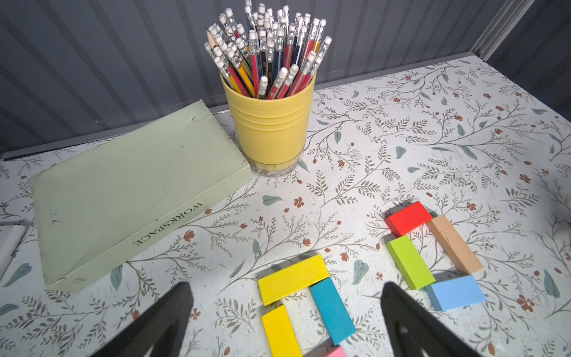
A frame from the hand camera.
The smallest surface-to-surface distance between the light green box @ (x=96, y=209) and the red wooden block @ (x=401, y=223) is 21.6 centimeters.
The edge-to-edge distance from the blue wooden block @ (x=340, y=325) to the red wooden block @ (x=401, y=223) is 11.8 centimeters.
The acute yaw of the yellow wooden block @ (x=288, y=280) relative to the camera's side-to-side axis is 20 deg.
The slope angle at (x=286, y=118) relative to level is 87 deg.
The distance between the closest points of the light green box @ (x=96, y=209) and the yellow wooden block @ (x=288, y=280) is 12.5 centimeters.
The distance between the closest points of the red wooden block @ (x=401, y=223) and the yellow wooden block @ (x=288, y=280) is 11.4 centimeters.
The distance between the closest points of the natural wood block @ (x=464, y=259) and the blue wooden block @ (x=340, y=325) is 16.3 centimeters.
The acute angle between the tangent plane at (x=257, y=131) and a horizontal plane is 87 deg.
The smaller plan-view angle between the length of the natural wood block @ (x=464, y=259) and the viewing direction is 23 deg.
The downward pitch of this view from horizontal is 59 deg.
